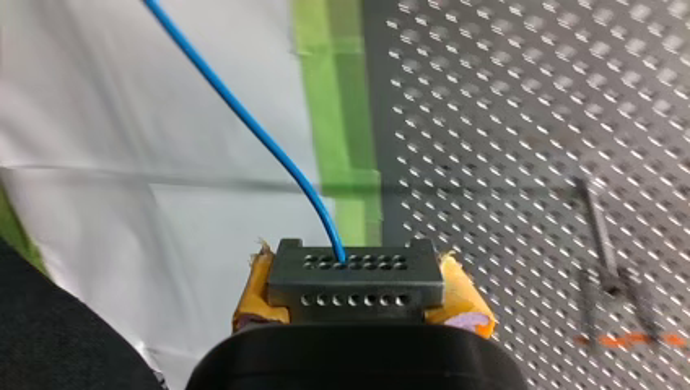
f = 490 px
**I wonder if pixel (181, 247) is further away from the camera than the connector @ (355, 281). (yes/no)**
yes

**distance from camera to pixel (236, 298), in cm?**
It's 52.2 cm away.

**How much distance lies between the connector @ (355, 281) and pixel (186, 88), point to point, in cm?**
It's about 35.1 cm.

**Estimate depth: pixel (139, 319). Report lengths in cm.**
It's roughly 60.3 cm from the lens.

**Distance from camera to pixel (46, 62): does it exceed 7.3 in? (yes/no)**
yes

